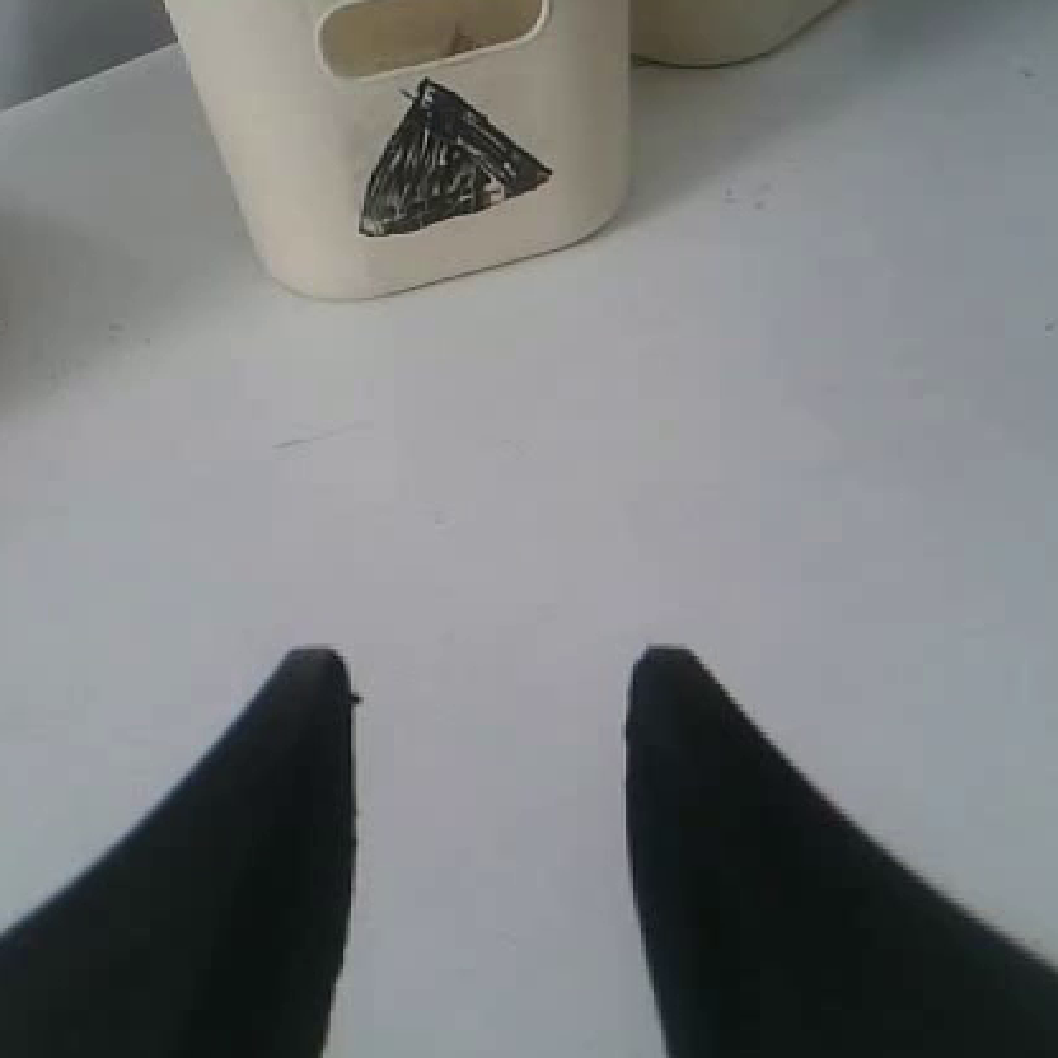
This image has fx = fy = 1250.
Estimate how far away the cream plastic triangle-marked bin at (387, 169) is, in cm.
46.0
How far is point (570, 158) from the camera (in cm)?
47.6
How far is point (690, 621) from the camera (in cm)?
33.1
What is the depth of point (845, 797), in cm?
8.8
